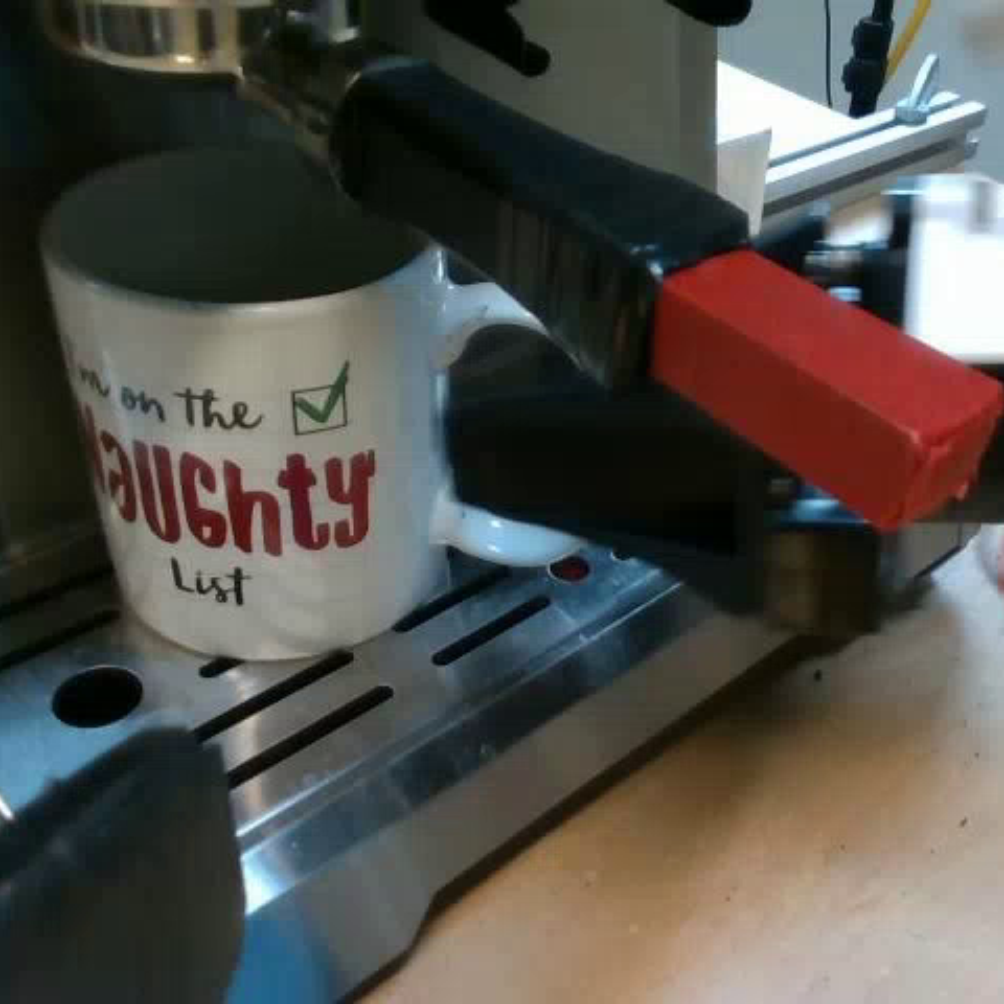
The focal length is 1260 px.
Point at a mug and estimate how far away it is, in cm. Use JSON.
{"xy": [226, 419], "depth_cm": 25.3}
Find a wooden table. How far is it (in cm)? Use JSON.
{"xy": [875, 835], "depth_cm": 34.5}
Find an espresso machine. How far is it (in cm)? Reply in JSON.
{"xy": [578, 107], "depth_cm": 38.1}
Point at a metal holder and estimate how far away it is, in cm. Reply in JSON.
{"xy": [624, 272], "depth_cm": 17.5}
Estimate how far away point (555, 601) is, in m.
0.323
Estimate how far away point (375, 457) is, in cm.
27.3
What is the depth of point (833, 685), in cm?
38.9
